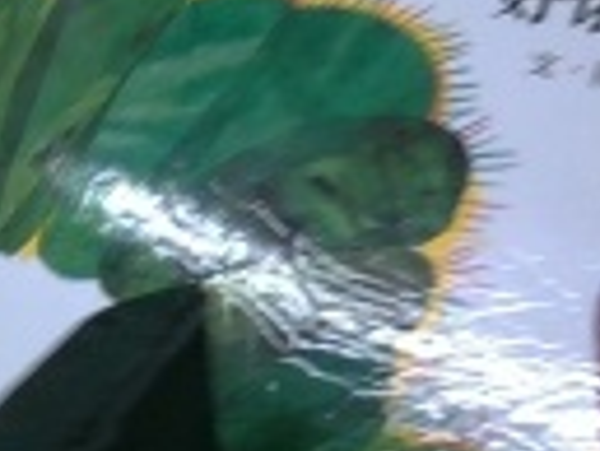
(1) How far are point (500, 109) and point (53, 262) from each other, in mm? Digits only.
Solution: 55
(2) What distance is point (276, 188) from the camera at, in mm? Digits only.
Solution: 120
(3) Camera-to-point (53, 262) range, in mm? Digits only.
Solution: 125
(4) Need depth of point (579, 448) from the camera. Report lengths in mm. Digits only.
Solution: 95
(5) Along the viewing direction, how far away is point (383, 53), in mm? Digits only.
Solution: 124
